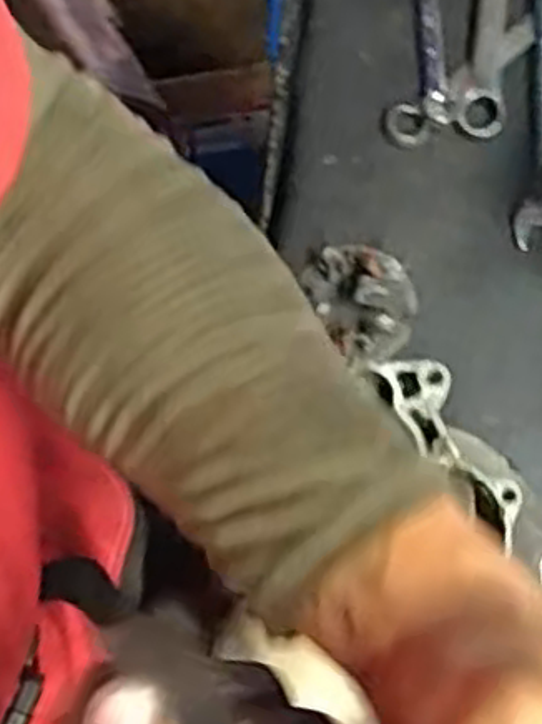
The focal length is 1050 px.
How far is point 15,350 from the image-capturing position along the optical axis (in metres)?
0.341

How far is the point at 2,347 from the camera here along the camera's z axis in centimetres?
34.8

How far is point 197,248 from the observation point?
0.322 meters

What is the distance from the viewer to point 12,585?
450 millimetres

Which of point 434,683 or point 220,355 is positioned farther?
point 220,355

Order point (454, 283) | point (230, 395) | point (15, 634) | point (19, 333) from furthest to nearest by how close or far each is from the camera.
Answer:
point (454, 283), point (15, 634), point (19, 333), point (230, 395)

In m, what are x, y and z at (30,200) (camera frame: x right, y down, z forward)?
(-0.070, -0.047, 0.325)

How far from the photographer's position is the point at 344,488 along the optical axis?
0.889 feet

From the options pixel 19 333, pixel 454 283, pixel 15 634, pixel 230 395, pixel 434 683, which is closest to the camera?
pixel 434 683

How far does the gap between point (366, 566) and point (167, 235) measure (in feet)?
0.394

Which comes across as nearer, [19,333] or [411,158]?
[19,333]

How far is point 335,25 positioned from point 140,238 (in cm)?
43.8

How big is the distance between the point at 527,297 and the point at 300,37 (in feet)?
0.768

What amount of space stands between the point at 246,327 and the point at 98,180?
63 millimetres

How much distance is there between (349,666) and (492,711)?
103mm

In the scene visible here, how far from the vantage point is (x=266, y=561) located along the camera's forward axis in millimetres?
279

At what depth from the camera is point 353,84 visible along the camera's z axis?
69.0 cm

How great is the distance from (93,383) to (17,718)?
8.17 inches

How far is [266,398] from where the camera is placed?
29.0 cm

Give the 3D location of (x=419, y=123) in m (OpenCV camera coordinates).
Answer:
(0.093, -0.146, 0.673)

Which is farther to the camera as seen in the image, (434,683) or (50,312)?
(50,312)

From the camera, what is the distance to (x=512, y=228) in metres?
0.649

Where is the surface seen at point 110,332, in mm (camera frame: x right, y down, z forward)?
(-45, -8, 306)
